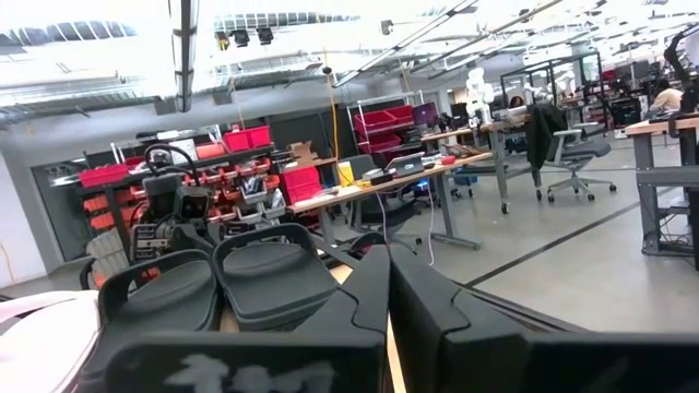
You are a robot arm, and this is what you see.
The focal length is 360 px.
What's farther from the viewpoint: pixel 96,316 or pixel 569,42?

pixel 569,42

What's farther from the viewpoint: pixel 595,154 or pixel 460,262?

pixel 595,154

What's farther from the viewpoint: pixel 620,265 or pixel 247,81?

pixel 247,81

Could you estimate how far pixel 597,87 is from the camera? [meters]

4.58

